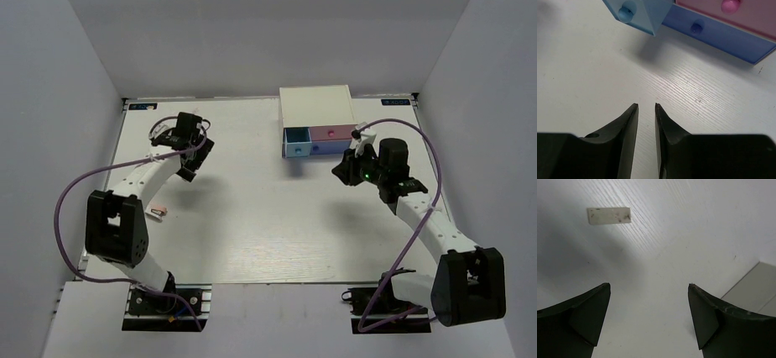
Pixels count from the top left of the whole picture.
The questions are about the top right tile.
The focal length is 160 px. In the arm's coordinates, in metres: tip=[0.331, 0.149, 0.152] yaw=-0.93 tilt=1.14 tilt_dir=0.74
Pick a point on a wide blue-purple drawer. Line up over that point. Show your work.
Wide blue-purple drawer: pixel (717, 35)
Spot straight below the gripper: (664, 117)
Error right in the image: about 0.092 m
Error up in the image: about 0.126 m
Image right, in the arm's axes = (cos(yaw), sin(yaw)) = (cos(-0.93), sin(-0.93)) = (0.598, -0.802)
Image up, in the arm's axes = (-sin(yaw), cos(yaw)) = (0.802, 0.598)
Move = error right * image right + error up * image up = 0.092 * (0.598, -0.802) + 0.126 * (0.802, 0.598) = (0.156, 0.002) m
Target = tip + move = (0.331, 0.149) + (0.156, 0.002) = (0.487, 0.151) m
Distance to move = sqrt(0.156^2 + 0.002^2) = 0.156 m
Lined up before the move (within 0.02 m)? 0.156 >= 0.02, so no
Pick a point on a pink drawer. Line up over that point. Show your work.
Pink drawer: pixel (725, 9)
Spot straight below the gripper: (664, 117)
Error right in the image: about 0.084 m
Error up in the image: about 0.109 m
Image right, in the arm's axes = (cos(yaw), sin(yaw)) = (cos(-0.93), sin(-0.93)) = (0.598, -0.802)
Image up, in the arm's axes = (-sin(yaw), cos(yaw)) = (0.802, 0.598)
Move = error right * image right + error up * image up = 0.084 * (0.598, -0.802) + 0.109 * (0.802, 0.598) = (0.138, -0.002) m
Target = tip + move = (0.331, 0.149) + (0.138, -0.002) = (0.469, 0.147) m
Distance to move = sqrt(0.138^2 + (-0.002)^2) = 0.138 m
Lined up before the move (within 0.02 m)? 0.138 >= 0.02, so no
